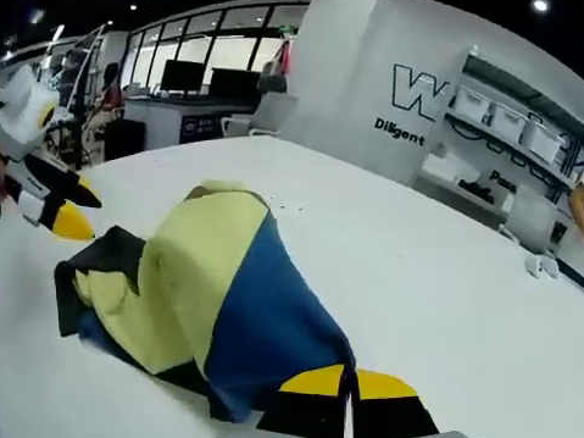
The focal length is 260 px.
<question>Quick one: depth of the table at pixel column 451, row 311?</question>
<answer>0.30 m</answer>
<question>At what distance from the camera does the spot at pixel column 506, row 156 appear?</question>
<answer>1.84 m</answer>
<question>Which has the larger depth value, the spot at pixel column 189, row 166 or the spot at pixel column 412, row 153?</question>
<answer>the spot at pixel column 412, row 153</answer>
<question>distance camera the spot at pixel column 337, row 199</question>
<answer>0.59 m</answer>
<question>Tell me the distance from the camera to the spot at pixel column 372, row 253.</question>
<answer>0.40 m</answer>
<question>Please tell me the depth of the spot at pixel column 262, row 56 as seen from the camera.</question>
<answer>3.17 m</answer>
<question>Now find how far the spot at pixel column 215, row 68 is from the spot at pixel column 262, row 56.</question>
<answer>0.74 m</answer>
